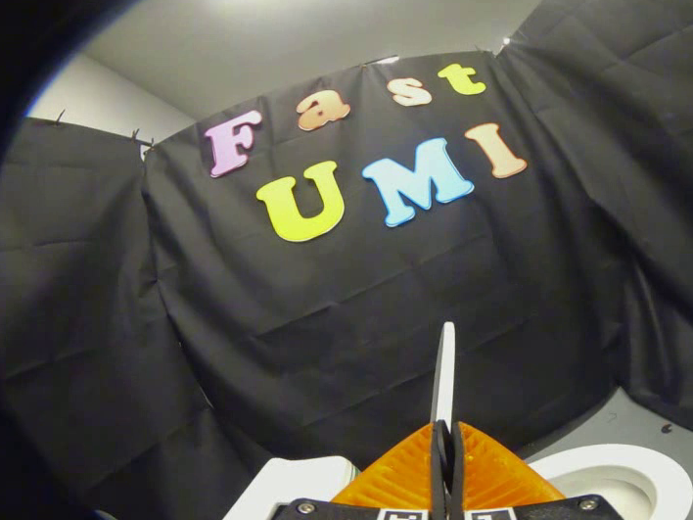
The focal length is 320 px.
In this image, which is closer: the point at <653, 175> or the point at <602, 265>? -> Pretty sure it's the point at <653, 175>.
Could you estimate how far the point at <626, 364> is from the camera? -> 0.796 m from the camera.
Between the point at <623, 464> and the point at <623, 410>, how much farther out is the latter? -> About 0.447 m further away.
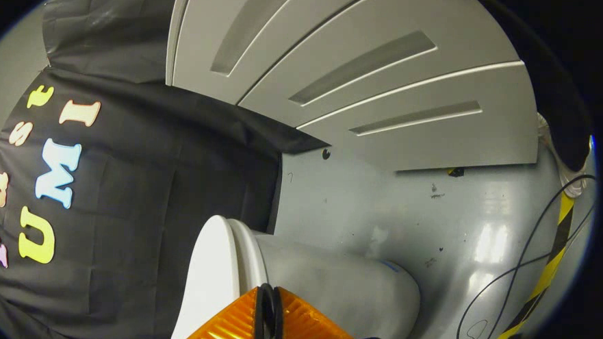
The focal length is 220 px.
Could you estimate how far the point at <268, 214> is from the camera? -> 1.043 m from the camera.
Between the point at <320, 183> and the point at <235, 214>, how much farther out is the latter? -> About 0.195 m further away.
